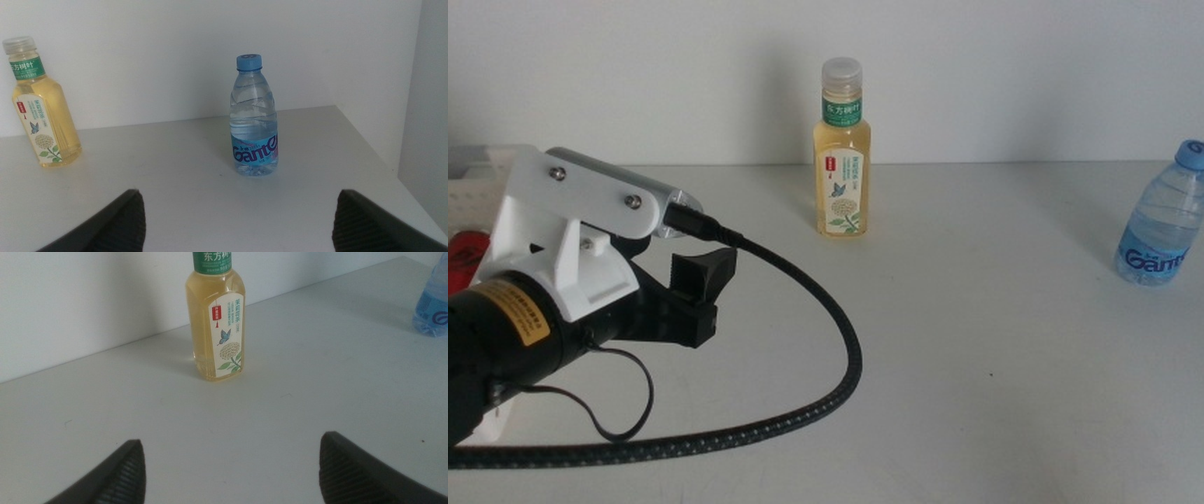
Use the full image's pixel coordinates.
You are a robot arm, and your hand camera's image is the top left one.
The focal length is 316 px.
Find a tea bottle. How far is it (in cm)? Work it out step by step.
Pixel: (40, 103)
Opposite edges: (15, 38), (63, 164)
Apparent size = sqrt((63 - 15)^2 + (164 - 38)^2) = 135 px
True size: about 20.4 cm
Distance from the camera = focal length * true size / apparent size = 316 * 20.4 / 135 = 47.8 cm
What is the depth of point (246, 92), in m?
0.40
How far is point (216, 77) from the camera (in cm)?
61.2
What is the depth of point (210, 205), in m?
0.39
